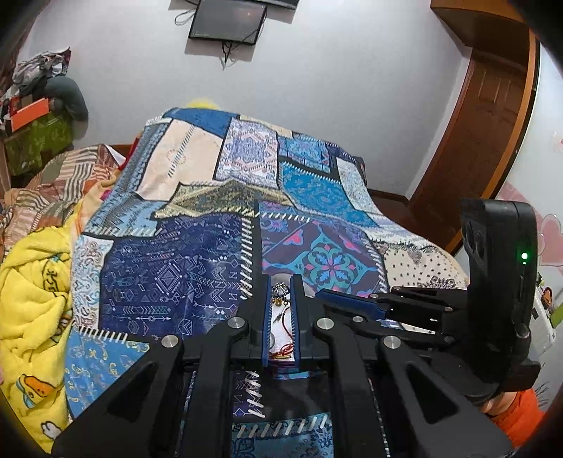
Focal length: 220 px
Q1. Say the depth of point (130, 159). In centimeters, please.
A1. Approx. 41.6cm

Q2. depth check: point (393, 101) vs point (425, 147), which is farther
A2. Point (425, 147)

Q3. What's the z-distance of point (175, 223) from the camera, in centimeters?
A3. Approx. 27.3cm

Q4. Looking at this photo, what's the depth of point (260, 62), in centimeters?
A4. Approx. 103.6cm

